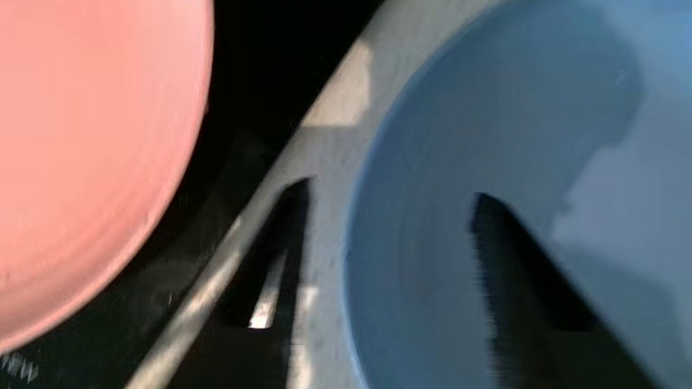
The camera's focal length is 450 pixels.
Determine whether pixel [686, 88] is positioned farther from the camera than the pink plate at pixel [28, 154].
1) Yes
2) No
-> 1
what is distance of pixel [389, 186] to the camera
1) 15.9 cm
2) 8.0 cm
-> 1
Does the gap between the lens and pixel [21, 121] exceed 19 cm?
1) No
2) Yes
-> 1
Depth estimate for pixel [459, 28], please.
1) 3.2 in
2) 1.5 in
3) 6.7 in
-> 3
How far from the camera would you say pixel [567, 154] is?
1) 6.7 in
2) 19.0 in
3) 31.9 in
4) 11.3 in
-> 1
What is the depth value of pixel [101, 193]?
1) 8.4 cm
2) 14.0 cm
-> 2
